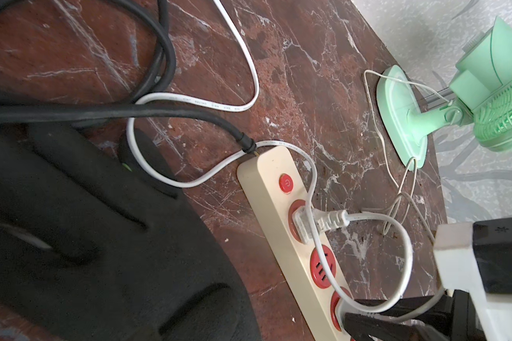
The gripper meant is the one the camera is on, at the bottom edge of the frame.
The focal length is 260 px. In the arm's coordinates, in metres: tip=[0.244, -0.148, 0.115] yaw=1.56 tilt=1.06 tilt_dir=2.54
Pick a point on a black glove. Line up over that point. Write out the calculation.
Black glove: pixel (71, 222)
Where the gripper would land: (172, 321)
Error right in the image ≈ -0.059 m
Error up in the image ≈ 0.047 m
Image right, in the arm's axes = (cos(yaw), sin(yaw)) = (cos(1.56), sin(1.56)) = (0.011, 1.000)
Image up, in the arm's axes = (-sin(yaw), cos(yaw)) = (-1.000, 0.011)
Move = error right × image right + error up × image up = -0.059 × (0.011, 1.000) + 0.047 × (-1.000, 0.011) = (-0.048, -0.058) m
Goal = tip + move = (0.244, -0.148) + (-0.048, -0.058) = (0.196, -0.206) m
Distance to move = √((-0.048)² + (-0.058)²) = 0.075 m
Lined up to begin with (within 0.02 m)? 0.075 ≥ 0.02, so no
